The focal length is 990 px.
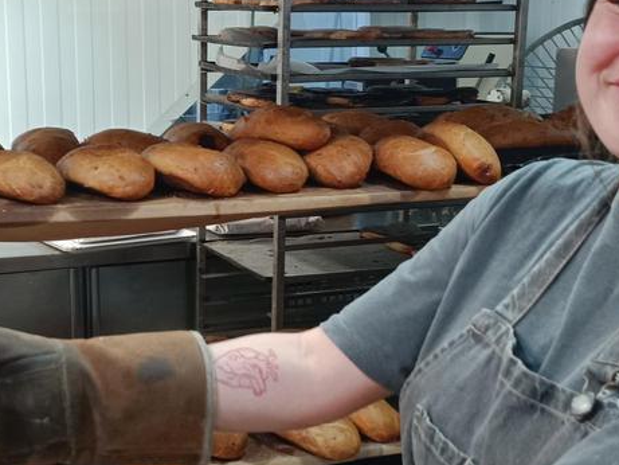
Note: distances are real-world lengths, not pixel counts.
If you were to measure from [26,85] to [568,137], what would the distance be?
285 cm

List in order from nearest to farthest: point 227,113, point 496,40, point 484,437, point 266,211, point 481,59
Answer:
1. point 484,437
2. point 266,211
3. point 496,40
4. point 227,113
5. point 481,59

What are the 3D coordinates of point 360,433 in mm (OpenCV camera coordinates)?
(132, 543, 2722)

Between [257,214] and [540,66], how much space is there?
2416 mm

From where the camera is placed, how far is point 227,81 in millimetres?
4748

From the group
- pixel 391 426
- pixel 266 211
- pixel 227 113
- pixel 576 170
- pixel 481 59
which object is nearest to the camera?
pixel 576 170

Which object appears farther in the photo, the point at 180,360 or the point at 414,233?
the point at 414,233

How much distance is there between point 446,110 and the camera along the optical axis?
11.1ft

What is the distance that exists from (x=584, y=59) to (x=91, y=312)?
2.42m

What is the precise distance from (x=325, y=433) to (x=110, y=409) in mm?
1364

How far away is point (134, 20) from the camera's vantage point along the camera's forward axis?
5003mm

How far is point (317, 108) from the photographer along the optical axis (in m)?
3.21

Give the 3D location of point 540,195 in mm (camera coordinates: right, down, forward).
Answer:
(303, -49, 1378)

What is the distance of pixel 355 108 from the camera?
127 inches

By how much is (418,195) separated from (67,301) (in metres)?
1.36

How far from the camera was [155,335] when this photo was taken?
54.3 inches

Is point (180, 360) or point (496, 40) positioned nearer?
point (180, 360)

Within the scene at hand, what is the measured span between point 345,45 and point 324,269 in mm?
743

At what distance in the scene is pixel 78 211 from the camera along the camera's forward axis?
210 cm

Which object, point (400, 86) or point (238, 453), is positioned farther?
point (400, 86)

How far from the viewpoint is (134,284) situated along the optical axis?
341cm

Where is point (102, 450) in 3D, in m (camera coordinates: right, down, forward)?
(-0.27, 0.29, 1.27)

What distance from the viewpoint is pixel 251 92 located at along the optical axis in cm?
355
